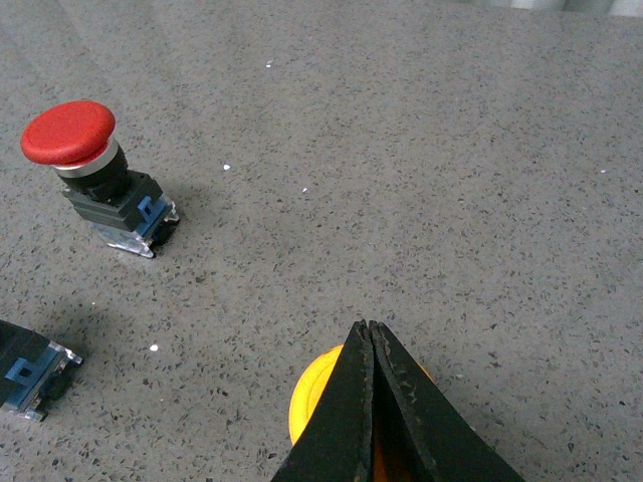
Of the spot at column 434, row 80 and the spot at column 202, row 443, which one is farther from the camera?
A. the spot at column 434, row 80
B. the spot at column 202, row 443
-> A. the spot at column 434, row 80
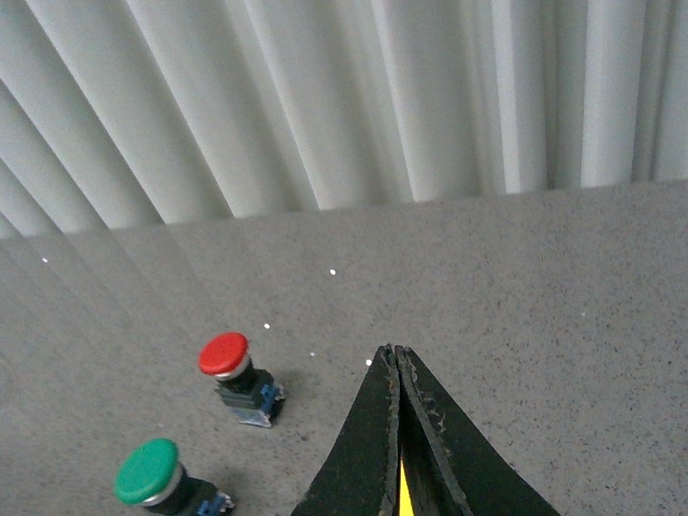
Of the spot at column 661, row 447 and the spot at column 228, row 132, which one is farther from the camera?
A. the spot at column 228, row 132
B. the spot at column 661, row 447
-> A. the spot at column 228, row 132
